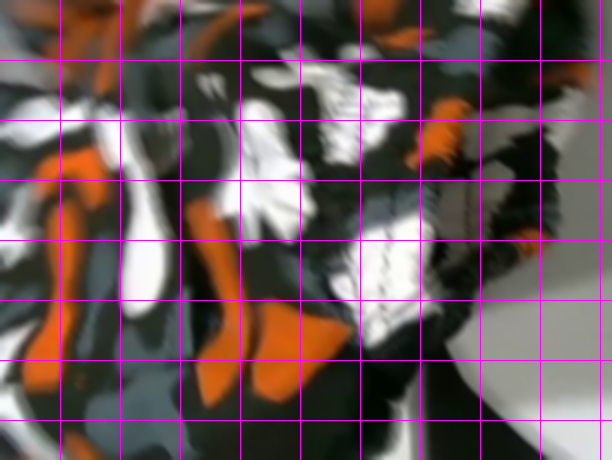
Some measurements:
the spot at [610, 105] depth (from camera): 23.9 centimeters.
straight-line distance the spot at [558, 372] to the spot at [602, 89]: 10.3 centimeters.
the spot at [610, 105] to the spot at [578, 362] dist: 9.2 centimeters.
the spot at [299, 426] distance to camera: 9.6 centimeters.
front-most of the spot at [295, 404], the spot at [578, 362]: The spot at [295, 404].
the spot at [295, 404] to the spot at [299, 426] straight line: 0.6 centimeters.
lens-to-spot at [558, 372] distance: 27.4 centimeters.
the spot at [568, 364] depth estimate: 27.1 centimeters.
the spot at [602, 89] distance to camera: 24.0 centimeters.
